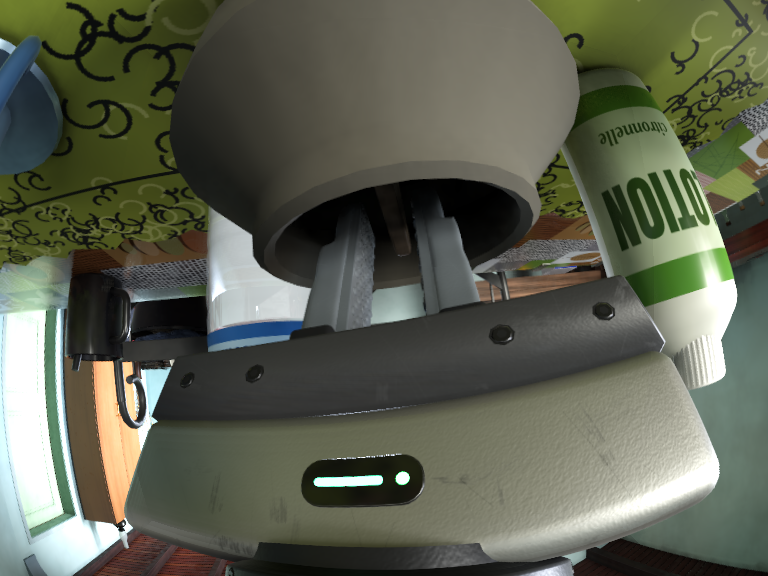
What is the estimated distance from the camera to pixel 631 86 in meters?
0.150

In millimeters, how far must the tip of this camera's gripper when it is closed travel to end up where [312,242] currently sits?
50

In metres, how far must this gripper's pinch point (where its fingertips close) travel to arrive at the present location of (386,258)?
0.038

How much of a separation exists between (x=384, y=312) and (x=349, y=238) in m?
1.889

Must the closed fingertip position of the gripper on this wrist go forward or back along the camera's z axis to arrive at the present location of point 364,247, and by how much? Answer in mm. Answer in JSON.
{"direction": "back", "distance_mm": 18}

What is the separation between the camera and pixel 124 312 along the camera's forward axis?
0.333 meters

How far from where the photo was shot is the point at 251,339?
191 mm

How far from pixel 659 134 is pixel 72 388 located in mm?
3776

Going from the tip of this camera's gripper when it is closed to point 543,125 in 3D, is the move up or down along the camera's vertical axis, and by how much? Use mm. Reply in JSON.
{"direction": "up", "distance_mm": 24}

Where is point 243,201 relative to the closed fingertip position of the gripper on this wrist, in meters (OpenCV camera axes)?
(-0.052, 0.002, -0.039)

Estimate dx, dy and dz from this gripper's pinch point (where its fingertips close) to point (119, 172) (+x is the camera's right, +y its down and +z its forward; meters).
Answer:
(-0.195, -0.051, 0.039)

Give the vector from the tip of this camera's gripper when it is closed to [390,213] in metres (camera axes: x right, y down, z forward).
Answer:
(-0.001, 0.000, -0.003)

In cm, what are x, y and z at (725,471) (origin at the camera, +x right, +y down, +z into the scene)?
(208.3, 111.9, 112.5)

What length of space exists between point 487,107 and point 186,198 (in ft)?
0.821

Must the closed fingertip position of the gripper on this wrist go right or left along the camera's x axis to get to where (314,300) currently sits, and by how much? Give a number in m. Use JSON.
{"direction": "left", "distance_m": 0.024}

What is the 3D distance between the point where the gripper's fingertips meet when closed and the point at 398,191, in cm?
1.5

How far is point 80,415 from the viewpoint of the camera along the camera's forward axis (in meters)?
2.108

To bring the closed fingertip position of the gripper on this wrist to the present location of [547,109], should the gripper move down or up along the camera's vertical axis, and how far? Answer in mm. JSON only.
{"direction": "up", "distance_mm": 29}

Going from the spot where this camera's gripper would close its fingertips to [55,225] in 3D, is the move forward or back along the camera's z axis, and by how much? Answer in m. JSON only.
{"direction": "forward", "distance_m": 0.065}

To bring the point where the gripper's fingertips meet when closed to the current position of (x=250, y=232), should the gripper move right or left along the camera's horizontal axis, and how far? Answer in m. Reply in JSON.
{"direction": "left", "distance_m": 0.061}
